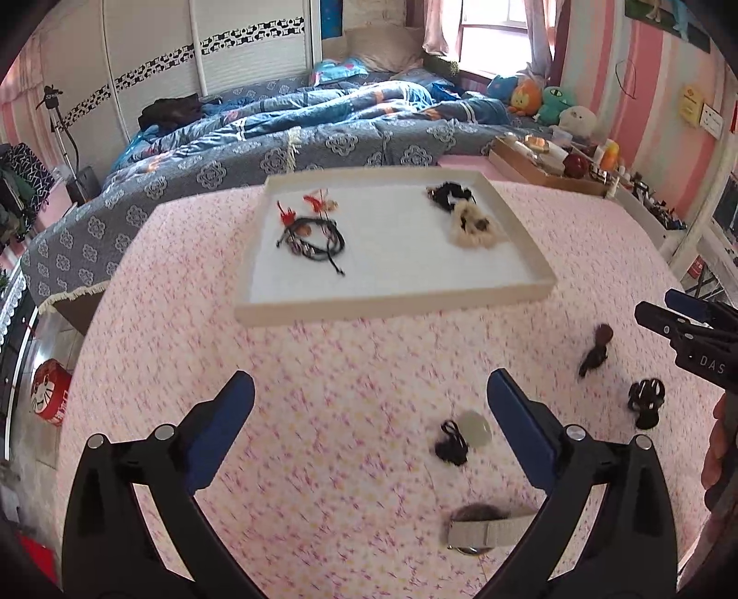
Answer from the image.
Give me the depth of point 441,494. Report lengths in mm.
Close to 168 mm.

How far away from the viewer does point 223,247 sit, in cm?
That's 33.2 cm.

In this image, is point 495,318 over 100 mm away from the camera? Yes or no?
Yes.

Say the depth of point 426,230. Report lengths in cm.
34.9 cm, roughly.

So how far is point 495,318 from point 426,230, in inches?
approx 5.6 in

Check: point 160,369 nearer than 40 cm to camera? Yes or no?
Yes.

